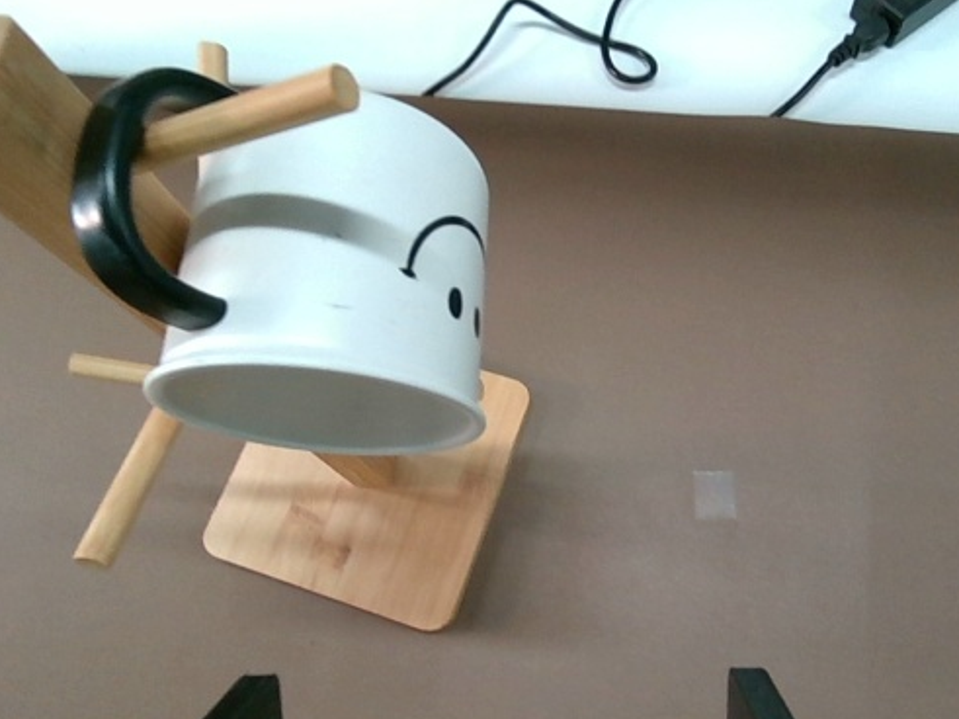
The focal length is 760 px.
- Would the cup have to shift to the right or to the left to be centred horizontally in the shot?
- right
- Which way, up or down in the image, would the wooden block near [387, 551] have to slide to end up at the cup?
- up
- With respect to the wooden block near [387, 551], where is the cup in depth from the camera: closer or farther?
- closer
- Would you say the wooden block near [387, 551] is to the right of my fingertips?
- no
